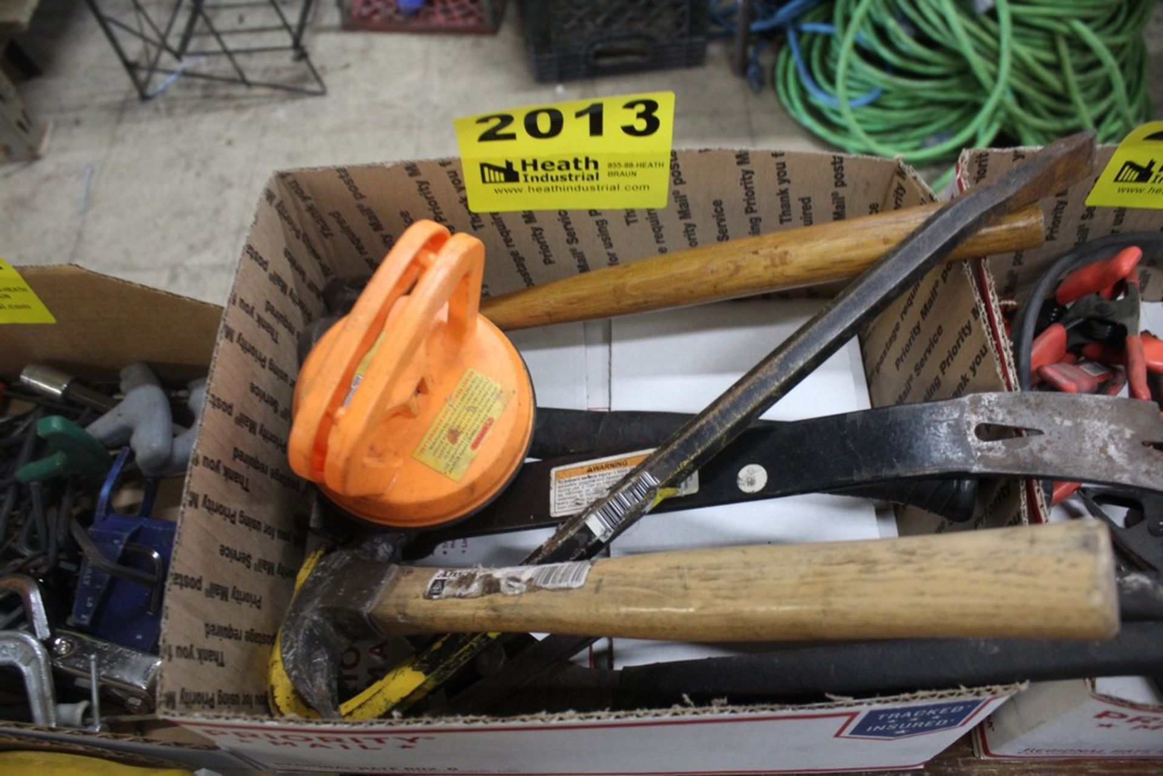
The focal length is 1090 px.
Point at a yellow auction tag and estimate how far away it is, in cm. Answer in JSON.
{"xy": [570, 155], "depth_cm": 51.5}
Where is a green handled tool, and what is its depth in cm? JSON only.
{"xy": [66, 452], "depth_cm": 56.8}
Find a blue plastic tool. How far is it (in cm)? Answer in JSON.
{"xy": [131, 550], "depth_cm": 56.4}
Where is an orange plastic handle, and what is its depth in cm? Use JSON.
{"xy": [403, 361], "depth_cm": 42.8}
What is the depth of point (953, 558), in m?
0.353
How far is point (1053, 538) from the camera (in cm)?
33.9
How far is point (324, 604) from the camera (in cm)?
46.6
